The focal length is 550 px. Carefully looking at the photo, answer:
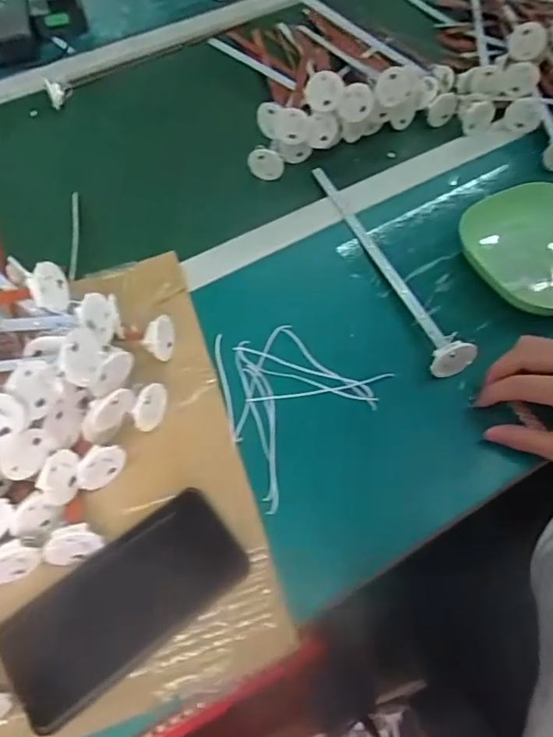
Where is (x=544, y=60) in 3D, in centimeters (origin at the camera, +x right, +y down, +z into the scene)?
(34.3, -39.4, 70.1)

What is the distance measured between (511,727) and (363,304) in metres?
0.457

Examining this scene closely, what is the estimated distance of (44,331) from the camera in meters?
0.427

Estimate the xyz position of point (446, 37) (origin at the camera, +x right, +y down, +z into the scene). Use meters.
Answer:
(0.250, -0.486, 0.806)

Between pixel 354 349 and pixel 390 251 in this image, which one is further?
pixel 390 251

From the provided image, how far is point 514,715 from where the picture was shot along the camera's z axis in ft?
1.852

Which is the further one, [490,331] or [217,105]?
[217,105]

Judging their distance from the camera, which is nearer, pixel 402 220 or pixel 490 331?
pixel 490 331

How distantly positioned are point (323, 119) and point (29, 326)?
1.303 feet

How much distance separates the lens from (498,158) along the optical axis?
64.3cm

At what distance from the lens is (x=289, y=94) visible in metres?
0.692

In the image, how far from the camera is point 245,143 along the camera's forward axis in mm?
726

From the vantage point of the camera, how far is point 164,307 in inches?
20.02

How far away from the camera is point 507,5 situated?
0.813 m

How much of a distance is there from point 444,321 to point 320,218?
0.177 m

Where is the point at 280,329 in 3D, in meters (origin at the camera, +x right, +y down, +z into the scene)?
(0.003, -0.035, 0.504)

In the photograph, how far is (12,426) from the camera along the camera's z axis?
13.84 inches

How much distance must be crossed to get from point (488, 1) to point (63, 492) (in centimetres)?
93.3

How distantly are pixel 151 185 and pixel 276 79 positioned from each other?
21.6cm

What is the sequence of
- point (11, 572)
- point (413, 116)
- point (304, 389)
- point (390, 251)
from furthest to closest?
point (413, 116)
point (390, 251)
point (304, 389)
point (11, 572)

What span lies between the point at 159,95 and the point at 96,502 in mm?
566

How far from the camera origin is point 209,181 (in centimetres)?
73.9

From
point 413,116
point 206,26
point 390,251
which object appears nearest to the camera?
point 390,251
